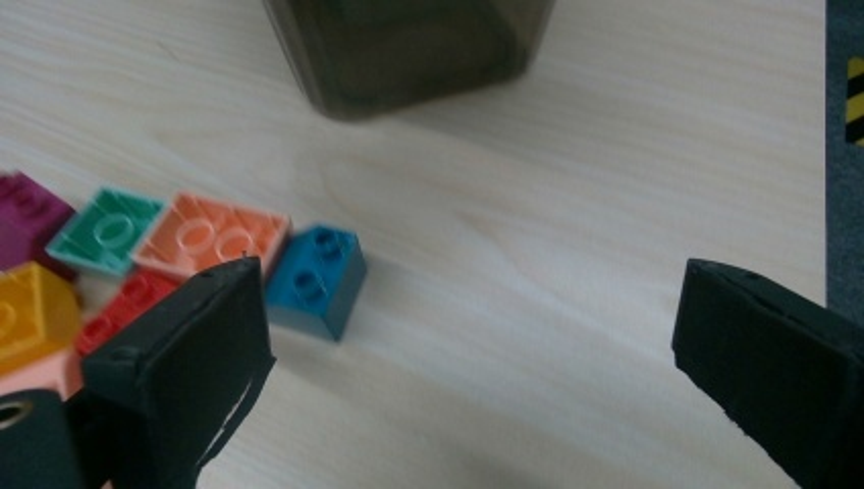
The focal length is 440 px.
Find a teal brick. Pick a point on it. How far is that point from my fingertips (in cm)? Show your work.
Where the fingertips would meet: pixel (466, 270), depth ~ 11.2 cm
Teal brick: pixel (104, 229), depth ~ 16.6 cm
Forward = object depth - fingertip depth = 16.6 - 11.2 = 5.4 cm
Right of the fingertips ~ -13.2 cm
Down from the fingertips ~ -1.2 cm
Total distance = sqrt(forward**2 + right**2 + down**2) = sqrt(5.4**2 + (-13.2)**2 + (-1.2)**2) = 14.3 cm
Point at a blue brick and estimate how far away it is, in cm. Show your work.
Pixel: (318, 278)
Opposite edges: (299, 329), (333, 226)
Size in the image = sqrt((333 - 299)**2 + (329 - 226)**2) = 108 px
Real size ~ 3.8 cm
Distance from the camera = focal length * real size / size in the image = 440 * 3.8 / 108 = 15.5 cm
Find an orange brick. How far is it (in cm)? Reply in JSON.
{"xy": [212, 233], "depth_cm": 16.4}
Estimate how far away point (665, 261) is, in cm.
18.1
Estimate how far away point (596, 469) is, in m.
0.142
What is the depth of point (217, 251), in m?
0.160
